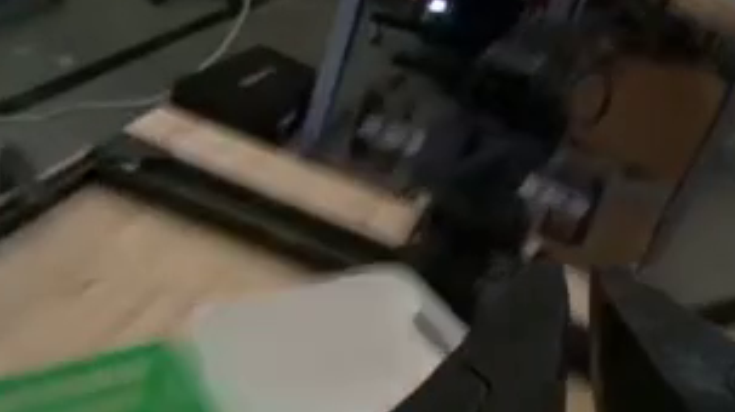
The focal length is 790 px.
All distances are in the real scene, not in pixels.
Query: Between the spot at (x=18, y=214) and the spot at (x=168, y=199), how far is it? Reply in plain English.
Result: It's about 132 millimeters.
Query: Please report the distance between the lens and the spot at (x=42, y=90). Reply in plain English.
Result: About 2596 millimeters from the camera.
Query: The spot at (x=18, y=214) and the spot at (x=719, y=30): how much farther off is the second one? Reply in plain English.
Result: by 1306 millimeters
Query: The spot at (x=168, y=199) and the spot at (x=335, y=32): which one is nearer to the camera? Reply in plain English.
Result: I'd say the spot at (x=168, y=199).
